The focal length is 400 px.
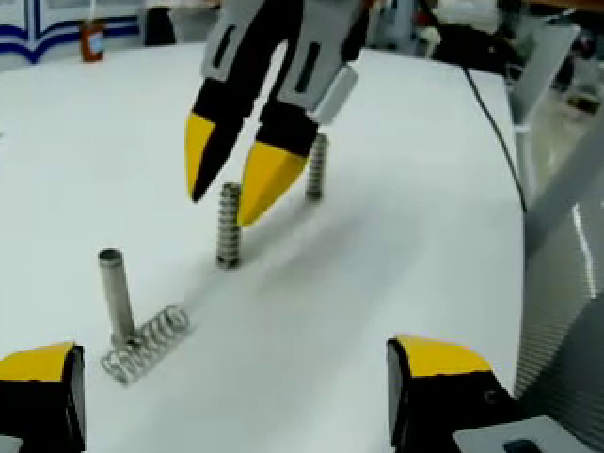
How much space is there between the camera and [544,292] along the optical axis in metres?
0.285

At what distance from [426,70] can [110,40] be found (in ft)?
6.893

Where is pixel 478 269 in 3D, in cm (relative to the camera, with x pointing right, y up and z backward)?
(13.7, -3.7, -28.6)

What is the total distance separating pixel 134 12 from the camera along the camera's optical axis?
2.275 meters

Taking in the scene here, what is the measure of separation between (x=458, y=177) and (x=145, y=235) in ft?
1.130

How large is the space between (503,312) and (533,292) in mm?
79

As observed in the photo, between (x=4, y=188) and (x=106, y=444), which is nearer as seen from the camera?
(x=106, y=444)

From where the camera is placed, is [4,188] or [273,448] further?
[4,188]

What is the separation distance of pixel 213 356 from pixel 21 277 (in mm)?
139

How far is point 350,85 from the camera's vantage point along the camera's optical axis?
0.189 m

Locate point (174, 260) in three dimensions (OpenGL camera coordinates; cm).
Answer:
(-8.5, -2.4, -25.9)

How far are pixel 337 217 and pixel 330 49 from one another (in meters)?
0.176

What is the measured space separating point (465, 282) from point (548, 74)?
106.3cm

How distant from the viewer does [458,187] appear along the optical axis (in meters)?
0.414

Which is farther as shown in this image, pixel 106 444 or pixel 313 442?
pixel 313 442

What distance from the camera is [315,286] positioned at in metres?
0.256

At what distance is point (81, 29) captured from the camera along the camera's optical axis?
85.5 centimetres

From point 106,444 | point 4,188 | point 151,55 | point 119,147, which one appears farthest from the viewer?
point 151,55

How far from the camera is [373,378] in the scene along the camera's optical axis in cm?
19.7

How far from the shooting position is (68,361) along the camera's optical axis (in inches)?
3.37

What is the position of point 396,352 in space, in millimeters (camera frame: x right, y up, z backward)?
(29, -38, -114)

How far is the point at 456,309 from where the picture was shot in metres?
0.248

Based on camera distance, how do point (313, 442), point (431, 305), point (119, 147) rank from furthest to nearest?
point (119, 147)
point (431, 305)
point (313, 442)
